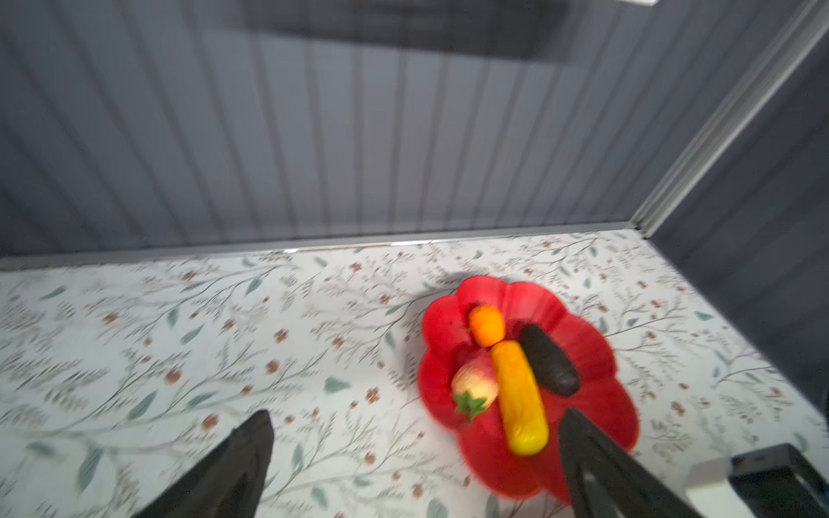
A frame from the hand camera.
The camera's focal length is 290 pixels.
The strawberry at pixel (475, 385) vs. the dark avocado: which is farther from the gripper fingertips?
The dark avocado

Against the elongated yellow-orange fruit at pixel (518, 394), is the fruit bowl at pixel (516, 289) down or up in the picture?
Up

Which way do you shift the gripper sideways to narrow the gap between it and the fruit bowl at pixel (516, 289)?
Right

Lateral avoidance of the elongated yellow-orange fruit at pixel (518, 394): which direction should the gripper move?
Left

